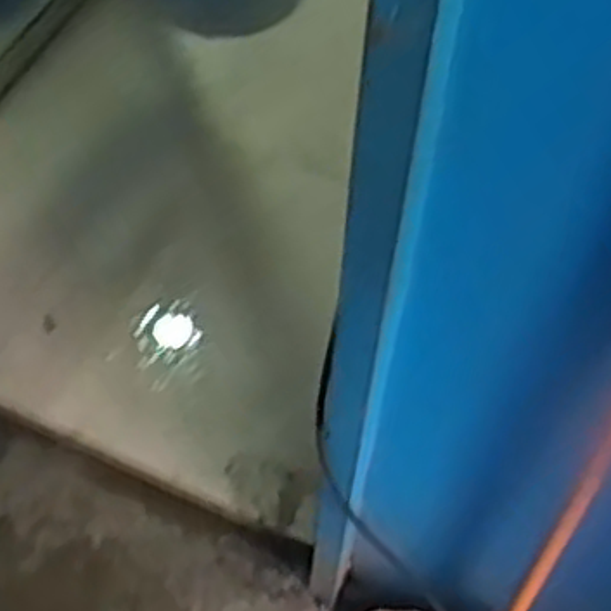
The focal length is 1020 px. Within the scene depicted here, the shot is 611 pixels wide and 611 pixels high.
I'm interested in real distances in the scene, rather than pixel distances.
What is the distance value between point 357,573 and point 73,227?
29.57 inches

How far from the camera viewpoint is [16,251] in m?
1.66

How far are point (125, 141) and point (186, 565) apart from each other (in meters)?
0.75

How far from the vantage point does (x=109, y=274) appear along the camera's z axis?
172.4 centimetres

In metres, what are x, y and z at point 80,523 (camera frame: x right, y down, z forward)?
(-0.341, 0.331, 1.506)

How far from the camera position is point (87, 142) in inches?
69.36

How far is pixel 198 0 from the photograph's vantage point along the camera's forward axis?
204.1cm

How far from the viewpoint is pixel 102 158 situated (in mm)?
1764

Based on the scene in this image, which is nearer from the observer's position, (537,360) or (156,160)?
(537,360)

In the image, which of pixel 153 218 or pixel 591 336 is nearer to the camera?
pixel 591 336

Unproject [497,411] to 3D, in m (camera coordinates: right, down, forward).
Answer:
(0.166, 0.093, 0.888)

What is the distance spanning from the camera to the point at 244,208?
1.81 m

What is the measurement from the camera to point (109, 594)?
1473mm

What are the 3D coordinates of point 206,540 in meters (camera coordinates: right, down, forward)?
(-0.145, 0.347, 1.464)

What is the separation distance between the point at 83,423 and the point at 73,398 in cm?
5.0

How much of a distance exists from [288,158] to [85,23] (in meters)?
0.45

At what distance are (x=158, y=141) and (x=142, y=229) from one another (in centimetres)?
15.8

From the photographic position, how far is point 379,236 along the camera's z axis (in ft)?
2.25

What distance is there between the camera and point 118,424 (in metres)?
1.57

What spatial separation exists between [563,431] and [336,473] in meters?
0.23
